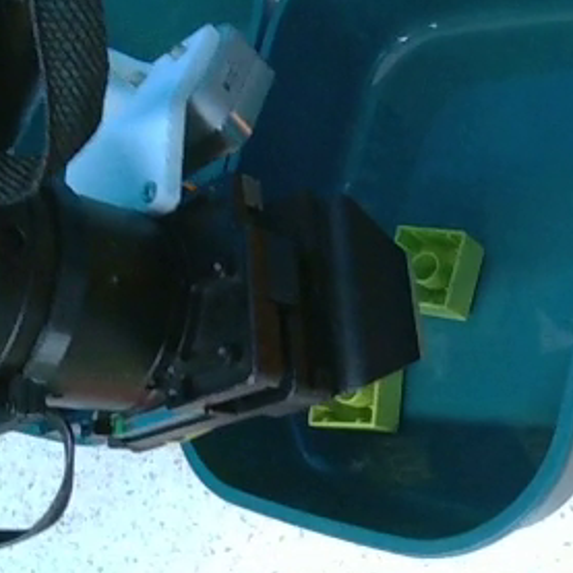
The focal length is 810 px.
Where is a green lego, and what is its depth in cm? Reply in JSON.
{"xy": [441, 259], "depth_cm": 32.2}
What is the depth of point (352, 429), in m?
0.341
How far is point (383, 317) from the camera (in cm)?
23.3
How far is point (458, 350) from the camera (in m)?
0.329
